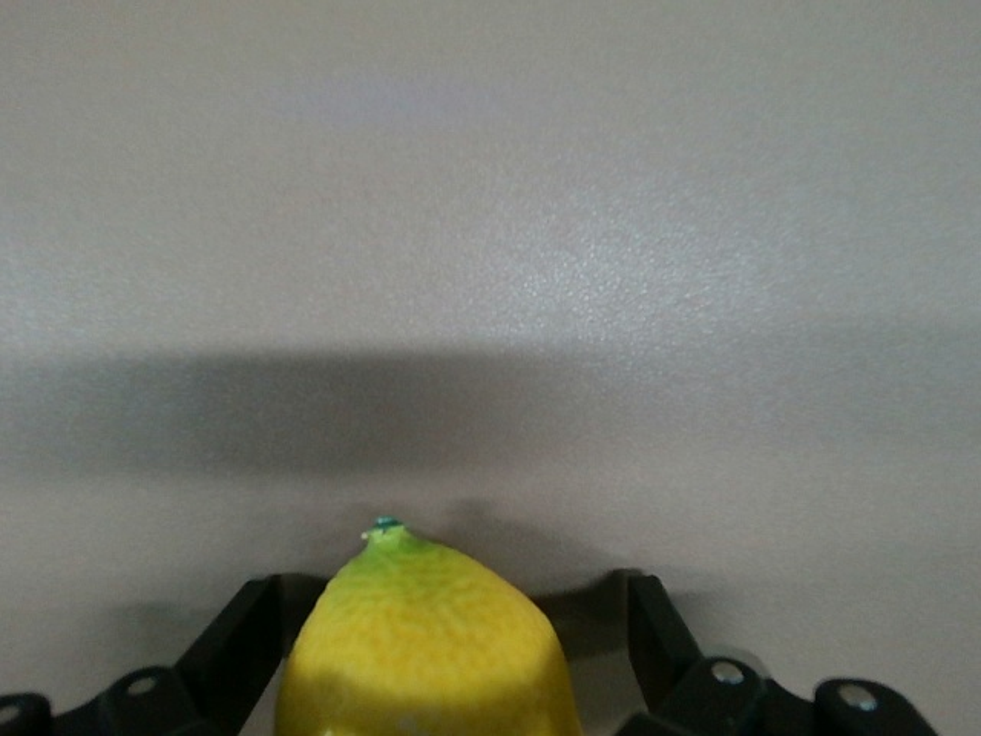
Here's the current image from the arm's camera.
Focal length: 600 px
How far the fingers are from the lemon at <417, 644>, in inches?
2.1

